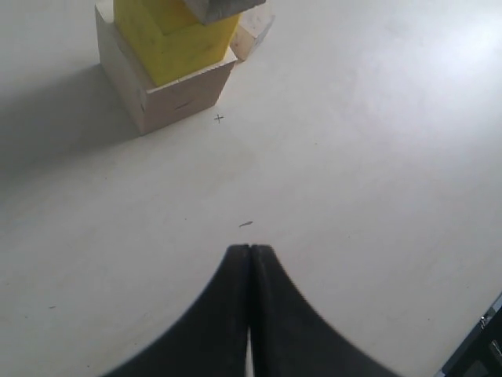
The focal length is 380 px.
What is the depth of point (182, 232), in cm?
33.2
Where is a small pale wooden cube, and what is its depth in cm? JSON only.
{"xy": [154, 106], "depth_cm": 30.0}
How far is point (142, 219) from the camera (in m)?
0.325
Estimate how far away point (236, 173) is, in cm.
36.3
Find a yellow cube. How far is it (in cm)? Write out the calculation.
Position in the image: (173, 45)
Endpoints: (129, 42), (229, 42)
Span in the image = 229 − 129 = 100 px
True span ≈ 7.0 cm
Depth = focal length × true span ÷ span in the image = 380 × 7.0 ÷ 100 = 26.6 cm
